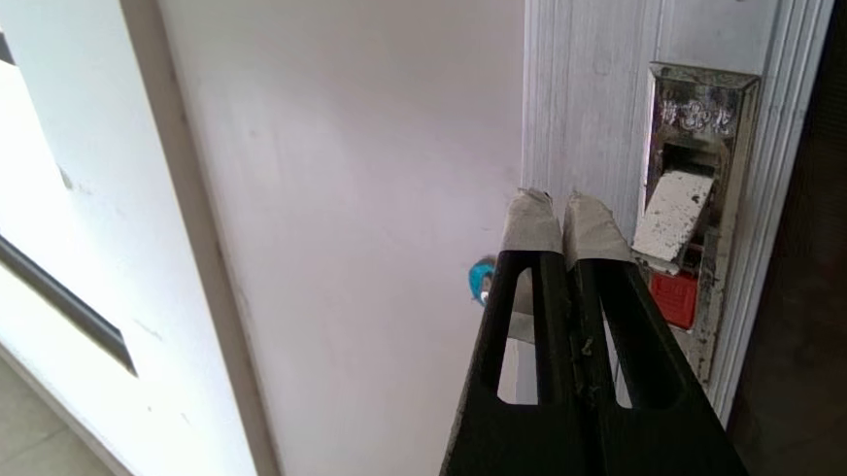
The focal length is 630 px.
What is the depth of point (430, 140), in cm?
56.0
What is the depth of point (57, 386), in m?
1.909
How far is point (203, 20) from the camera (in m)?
0.709
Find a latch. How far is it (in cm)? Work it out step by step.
Position in the image: (691, 221)
Opposite edges: (649, 263), (690, 172)
Size in pixels = √((690 − 649)² + (263 − 172)²) = 100 px
Real size ≈ 2.8 cm
Depth = focal length × real size / size in pixels = 630 × 2.8 / 100 = 17.6 cm
